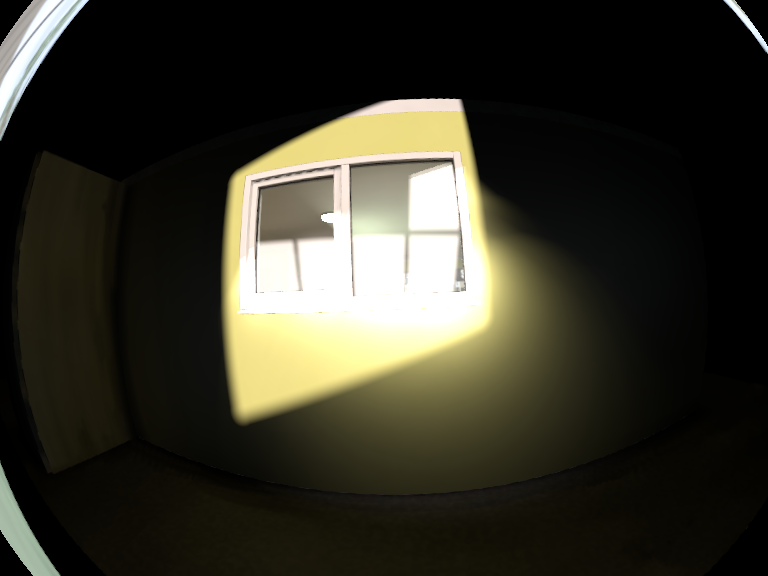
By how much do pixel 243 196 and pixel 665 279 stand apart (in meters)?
3.233

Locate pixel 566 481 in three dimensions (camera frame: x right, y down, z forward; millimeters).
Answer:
(1236, 1310, 1229)

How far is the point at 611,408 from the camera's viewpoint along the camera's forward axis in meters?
1.342

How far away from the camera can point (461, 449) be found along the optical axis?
1.430m

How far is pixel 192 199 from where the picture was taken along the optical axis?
65.36 inches

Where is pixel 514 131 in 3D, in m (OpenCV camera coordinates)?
(0.878, -1.053, 1.487)

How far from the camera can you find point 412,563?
0.843 metres

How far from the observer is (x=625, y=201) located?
54.92 inches

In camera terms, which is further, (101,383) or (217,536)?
(101,383)

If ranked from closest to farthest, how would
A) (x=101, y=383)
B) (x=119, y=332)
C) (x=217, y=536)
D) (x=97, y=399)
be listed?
(x=217, y=536), (x=97, y=399), (x=101, y=383), (x=119, y=332)

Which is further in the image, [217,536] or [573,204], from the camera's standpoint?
[573,204]

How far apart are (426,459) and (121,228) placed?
10.729 ft

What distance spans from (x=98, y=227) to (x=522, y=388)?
3.593 meters

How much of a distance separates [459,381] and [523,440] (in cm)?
63.8

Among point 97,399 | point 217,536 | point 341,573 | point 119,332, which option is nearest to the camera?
point 341,573

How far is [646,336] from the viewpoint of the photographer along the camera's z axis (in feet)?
4.391

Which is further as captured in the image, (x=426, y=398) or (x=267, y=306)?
(x=267, y=306)

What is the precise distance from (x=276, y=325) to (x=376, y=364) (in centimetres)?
64.2

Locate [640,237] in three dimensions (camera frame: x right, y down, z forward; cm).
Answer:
(190.6, -37.5, 137.4)

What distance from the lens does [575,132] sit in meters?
1.448

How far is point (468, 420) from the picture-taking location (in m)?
1.437

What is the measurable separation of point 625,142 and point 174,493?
435.5 centimetres

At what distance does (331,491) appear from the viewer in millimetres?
1480
